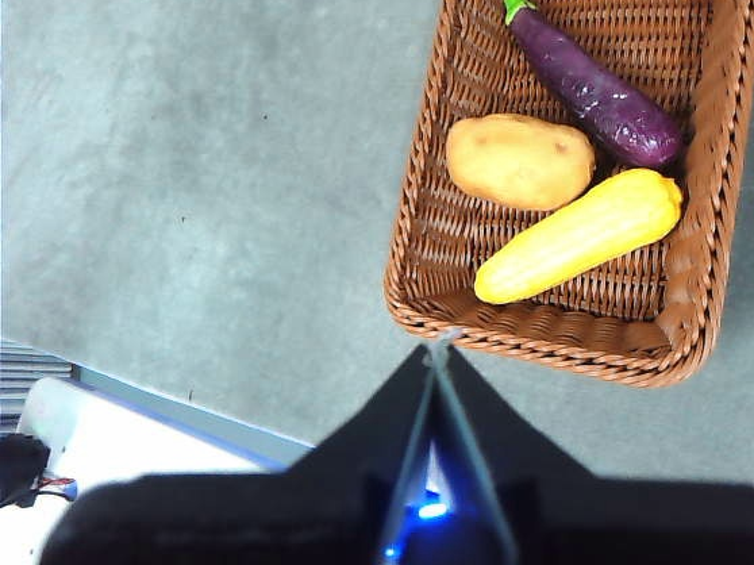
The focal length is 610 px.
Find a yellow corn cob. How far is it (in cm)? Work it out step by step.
Location: (631, 210)
Edge pixels: (475, 279), (678, 189)
Span in pixels = √((678 - 475)² + (279 - 189)²) = 222 px
Real span ≈ 12.8 cm
Depth = focal length · real span / span in pixels = 610 · 12.8 / 222 = 35.2 cm
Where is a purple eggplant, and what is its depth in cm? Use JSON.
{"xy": [626, 122], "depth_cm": 34.8}
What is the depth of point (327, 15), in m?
0.529
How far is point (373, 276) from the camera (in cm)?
46.1
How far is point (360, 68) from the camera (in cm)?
50.3
